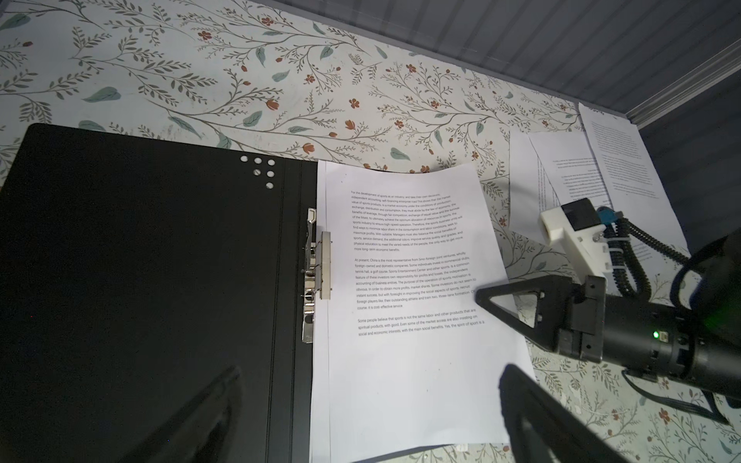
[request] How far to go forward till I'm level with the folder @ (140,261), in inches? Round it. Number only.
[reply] 6
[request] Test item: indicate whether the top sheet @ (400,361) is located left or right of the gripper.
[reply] right
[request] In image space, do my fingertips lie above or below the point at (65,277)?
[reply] Below.
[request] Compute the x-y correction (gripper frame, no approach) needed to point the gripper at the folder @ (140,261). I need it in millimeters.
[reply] left 214 and down 44
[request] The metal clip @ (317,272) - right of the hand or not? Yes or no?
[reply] No.
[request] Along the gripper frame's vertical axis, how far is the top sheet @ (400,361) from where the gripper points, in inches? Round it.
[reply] down 6
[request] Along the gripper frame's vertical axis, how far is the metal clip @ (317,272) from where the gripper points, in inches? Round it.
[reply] down 3
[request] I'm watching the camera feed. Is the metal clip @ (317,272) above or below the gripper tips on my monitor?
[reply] Above.
